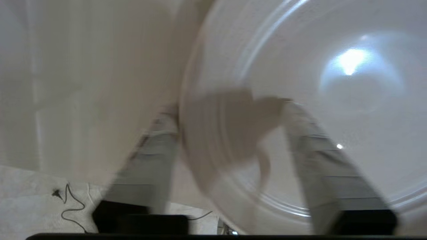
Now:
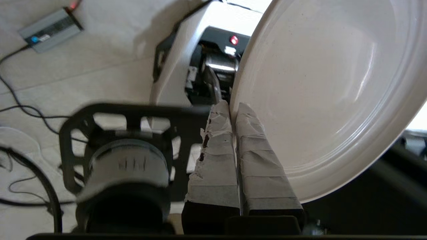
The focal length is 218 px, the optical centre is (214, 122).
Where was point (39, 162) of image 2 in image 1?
[86, 199]
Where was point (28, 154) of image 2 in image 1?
[79, 191]
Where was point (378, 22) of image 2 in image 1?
out of view
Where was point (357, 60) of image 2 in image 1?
out of view
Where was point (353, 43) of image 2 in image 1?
out of view
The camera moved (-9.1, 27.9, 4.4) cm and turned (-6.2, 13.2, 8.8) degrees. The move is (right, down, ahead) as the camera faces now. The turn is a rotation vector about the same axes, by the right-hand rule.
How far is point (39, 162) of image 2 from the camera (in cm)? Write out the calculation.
In image 1: (86, 199)
Lens distortion: small
Without the rotation = (86, 199) rotated by (6.2, -13.2, -8.8) degrees = (29, 209)
Parallax in y = 209 - 162 = 47 px
Pixels from centre = 209 - 122 = 87 px
Depth = (focal length * move down - pixels from centre * move ahead) / parallax = (218 * 27.9 - 87 * 4.4) / 47 = (6082.2 - 382.8) / 47 = 5699.4 / 47 = 121.3 cm
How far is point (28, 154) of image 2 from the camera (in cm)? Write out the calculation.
In image 1: (79, 191)
Lens distortion: small
Without the rotation = (79, 191) rotated by (6.2, -13.2, -8.8) degrees = (17, 203)
Parallax in y = 203 - 154 = 49 px
Pixels from centre = 203 - 122 = 81 px
Depth = (focal length * move down - pixels from centre * move ahead) / parallax = (218 * 27.9 - 81 * 4.4) / 49 = (6082.2 - 356.4) / 49 = 5725.8 / 49 = 116.9 cm
